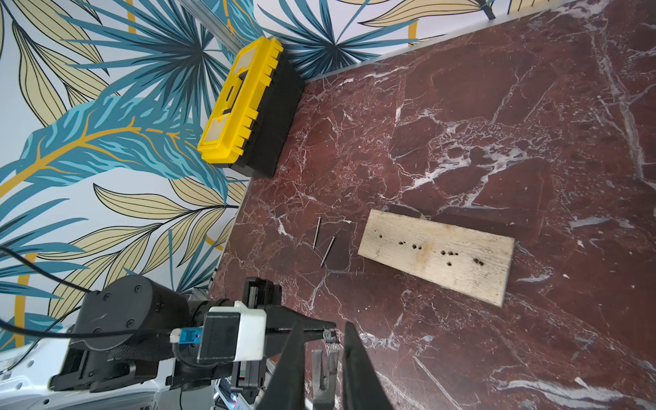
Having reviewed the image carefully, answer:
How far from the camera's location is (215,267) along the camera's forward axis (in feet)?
2.620

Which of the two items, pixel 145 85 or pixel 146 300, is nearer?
pixel 146 300

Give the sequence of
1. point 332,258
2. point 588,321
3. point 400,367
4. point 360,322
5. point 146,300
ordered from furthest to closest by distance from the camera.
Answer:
point 332,258, point 360,322, point 400,367, point 588,321, point 146,300

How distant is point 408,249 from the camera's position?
0.353 metres

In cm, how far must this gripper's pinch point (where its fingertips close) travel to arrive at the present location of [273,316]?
16.9

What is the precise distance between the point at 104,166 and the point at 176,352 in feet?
1.837

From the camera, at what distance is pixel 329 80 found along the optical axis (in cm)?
69.4

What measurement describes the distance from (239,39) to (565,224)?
2.912 ft

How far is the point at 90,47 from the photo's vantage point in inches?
20.64

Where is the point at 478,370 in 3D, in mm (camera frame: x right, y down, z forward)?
(198, 199, 292)

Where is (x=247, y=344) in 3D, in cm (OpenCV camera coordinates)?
(-5.6, 9.9, 17.2)

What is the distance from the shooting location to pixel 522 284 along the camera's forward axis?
0.293m

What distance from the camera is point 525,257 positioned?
0.301 metres

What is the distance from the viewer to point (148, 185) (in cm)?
63.4

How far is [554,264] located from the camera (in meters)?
0.283

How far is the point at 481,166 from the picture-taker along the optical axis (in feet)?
1.203

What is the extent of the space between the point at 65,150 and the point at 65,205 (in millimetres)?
114

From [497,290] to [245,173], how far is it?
644mm

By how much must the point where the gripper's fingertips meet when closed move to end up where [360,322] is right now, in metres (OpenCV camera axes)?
(0.066, 0.144, 0.304)

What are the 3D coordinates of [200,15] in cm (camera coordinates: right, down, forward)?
(-35.6, -50.5, 67.0)

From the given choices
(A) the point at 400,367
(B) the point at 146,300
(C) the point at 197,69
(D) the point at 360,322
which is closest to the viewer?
(B) the point at 146,300

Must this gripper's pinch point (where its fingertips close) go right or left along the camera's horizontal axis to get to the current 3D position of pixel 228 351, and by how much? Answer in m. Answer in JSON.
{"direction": "left", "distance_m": 0.069}

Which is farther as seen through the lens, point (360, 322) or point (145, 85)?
point (145, 85)

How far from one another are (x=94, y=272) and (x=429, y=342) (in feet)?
2.503

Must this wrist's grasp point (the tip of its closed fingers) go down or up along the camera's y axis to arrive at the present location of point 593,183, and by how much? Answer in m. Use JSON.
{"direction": "up", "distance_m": 0.072}

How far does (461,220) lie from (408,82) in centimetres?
31.5

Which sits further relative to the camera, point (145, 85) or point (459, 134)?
point (145, 85)
